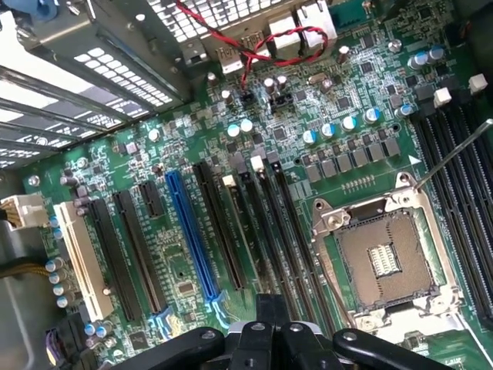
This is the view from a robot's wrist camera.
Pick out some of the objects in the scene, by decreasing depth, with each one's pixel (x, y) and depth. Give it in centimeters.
black memory slot: [114, 257]; 21.2 cm
white plastic connector: [31, 212]; 21.0 cm
beige expansion slot: [73, 227]; 20.9 cm
black memory slot: [155, 296]; 20.8 cm
black memory slot: [149, 190]; 20.6 cm
black memory slot: [239, 200]; 20.6 cm
black memory slot: [280, 274]; 20.5 cm
blue expansion slot: [181, 200]; 20.3 cm
black memory slot: [287, 247]; 20.3 cm
black memory slot: [211, 196]; 20.1 cm
green motherboard: [334, 129]; 19.2 cm
black memory slot: [445, 193]; 18.9 cm
white plastic connector: [229, 180]; 18.9 cm
white plastic connector: [257, 165]; 18.8 cm
black memory slot: [474, 216]; 18.7 cm
white plastic connector: [442, 96]; 17.4 cm
white plastic connector: [477, 83]; 17.1 cm
white plastic connector: [316, 14]; 17.0 cm

